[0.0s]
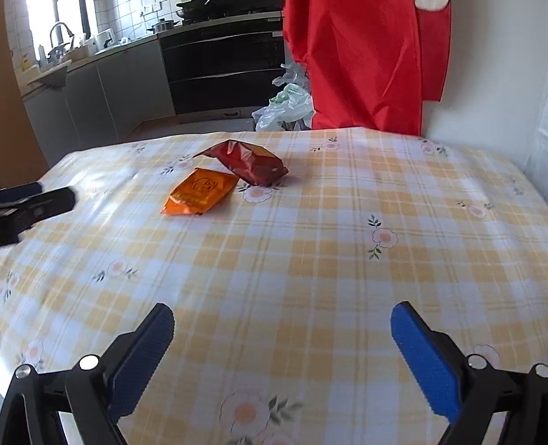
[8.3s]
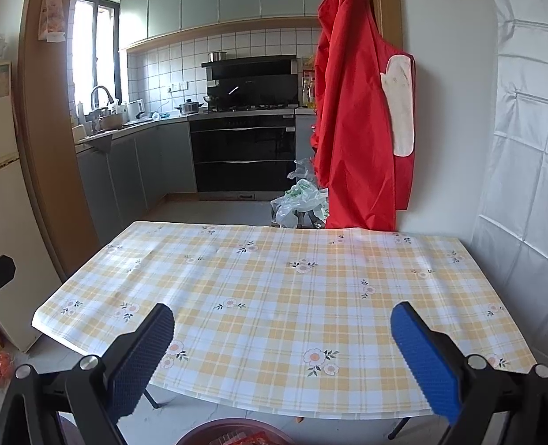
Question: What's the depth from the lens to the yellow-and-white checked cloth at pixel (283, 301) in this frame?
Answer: 0.58 m.

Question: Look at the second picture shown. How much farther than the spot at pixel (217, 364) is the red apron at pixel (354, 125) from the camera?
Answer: 0.26 m.

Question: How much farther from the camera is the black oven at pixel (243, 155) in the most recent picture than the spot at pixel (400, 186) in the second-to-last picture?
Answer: 1.88 m.

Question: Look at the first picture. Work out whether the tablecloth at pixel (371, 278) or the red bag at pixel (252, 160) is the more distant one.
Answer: The red bag.

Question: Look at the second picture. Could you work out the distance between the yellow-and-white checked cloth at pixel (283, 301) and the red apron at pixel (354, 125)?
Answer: 0.50 m.

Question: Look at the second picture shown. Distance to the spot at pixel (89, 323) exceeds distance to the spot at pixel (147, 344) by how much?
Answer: 0.41 m.

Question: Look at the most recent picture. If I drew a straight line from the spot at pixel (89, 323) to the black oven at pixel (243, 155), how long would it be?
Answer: 1.92 m.

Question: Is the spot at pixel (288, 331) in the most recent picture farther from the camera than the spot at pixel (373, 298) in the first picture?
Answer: Yes.

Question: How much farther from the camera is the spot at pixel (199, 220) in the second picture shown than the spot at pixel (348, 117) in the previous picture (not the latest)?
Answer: 1.59 m.

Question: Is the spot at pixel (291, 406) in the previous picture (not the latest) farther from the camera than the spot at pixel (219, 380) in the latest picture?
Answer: No.

